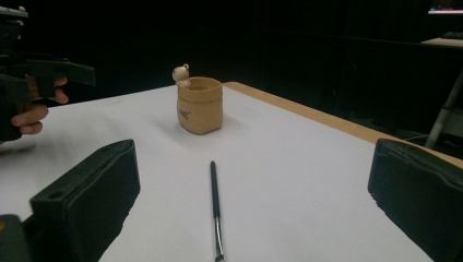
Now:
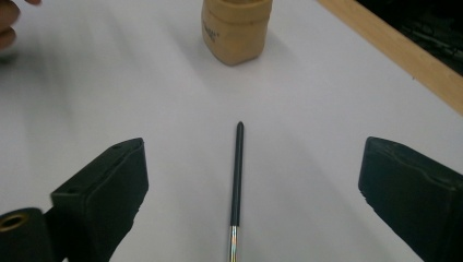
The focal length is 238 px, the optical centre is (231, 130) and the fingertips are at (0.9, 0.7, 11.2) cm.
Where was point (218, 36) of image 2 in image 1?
[190, 113]
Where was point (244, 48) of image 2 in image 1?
[208, 119]
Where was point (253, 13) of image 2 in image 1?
[211, 95]
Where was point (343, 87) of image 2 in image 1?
[285, 137]
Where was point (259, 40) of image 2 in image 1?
[218, 114]
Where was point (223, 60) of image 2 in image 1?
[195, 132]
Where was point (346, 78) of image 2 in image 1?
[286, 132]
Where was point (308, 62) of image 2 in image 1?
[257, 127]
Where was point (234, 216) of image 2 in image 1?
[216, 211]
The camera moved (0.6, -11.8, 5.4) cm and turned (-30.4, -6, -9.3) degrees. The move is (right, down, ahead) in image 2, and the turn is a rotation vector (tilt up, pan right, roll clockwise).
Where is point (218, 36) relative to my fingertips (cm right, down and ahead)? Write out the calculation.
In image 1: (190, 113)
Lens distortion: small
Corrected for the turn = (190, 113) rotated by (30.4, 6, 9.3) degrees = (226, -38)
Disparity in y = -38 - 36 = -74 px
Pixels from centre = -38 - 130 = -168 px
Depth = (focal length * move down - pixels from centre * move ahead) / disparity = (238 * (-11.8) - (-168) * 5.4) / (-74) = (-2808.4 - (-907.2)) / (-74) = -1901.2 / (-74) = 25.7 cm
Right of the camera = (x - centre x) * depth / focal length = (218 - 231) * 25.7 / 238 = -1.4 cm
Down from the camera = (y - centre y) * depth / focal length = (36 - 130) * 25.7 / 238 = -10.2 cm
Offset = (right, down, depth) - fingertips = (-1.4, -10.2, 25.7) - (0.9, 0.7, 11.2) = (-2.3, -10.9, 14.5) cm
Between the fingers? no
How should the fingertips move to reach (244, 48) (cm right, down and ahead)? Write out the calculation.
In image 1: (208, 119)
Lens distortion: small
Corrected for the turn = (208, 119) rotated by (30.4, 6, 9.3) degrees = (246, -26)
Disparity in y = -26 - 48 = -74 px
Pixels from centre = -26 - 130 = -156 px
Depth = (focal length * move down - pixels from centre * move ahead) / disparity = (238 * (-11.8) - (-156) * 5.4) / (-74) = (-2808.4 - (-842.4)) / (-74) = -1966 / (-74) = 26.6 cm
Right of the camera = (x - centre x) * depth / focal length = (244 - 231) * 26.6 / 238 = 1.5 cm
Down from the camera = (y - centre y) * depth / focal length = (48 - 130) * 26.6 / 238 = -9.2 cm
Offset = (right, down, depth) - fingertips = (1.5, -9.2, 26.6) - (0.9, 0.7, 11.2) = (0.6, -9.9, 15.4) cm
Between the fingers? no
